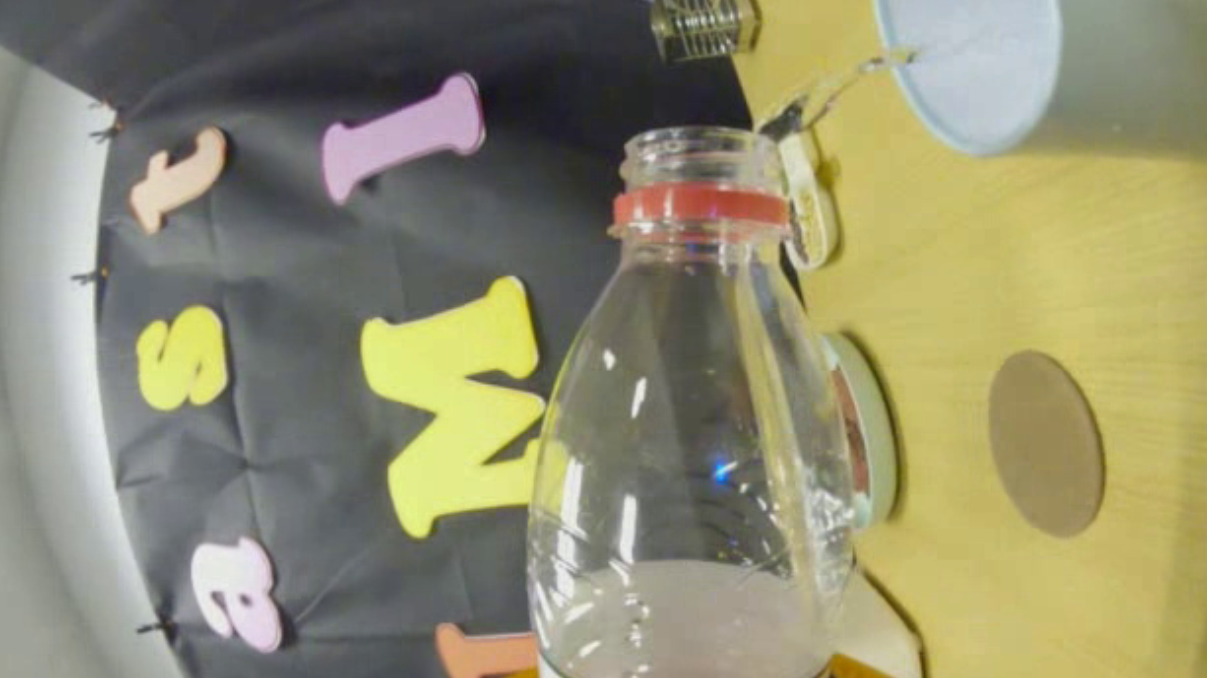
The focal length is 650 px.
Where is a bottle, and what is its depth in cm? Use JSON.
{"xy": [684, 523], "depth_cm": 9.8}
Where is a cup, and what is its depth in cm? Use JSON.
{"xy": [1107, 10], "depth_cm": 8.1}
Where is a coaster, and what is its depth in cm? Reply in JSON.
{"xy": [1044, 440], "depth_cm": 34.4}
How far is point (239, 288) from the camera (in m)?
0.948
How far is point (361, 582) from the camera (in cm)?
92.0
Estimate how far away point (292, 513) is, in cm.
94.3
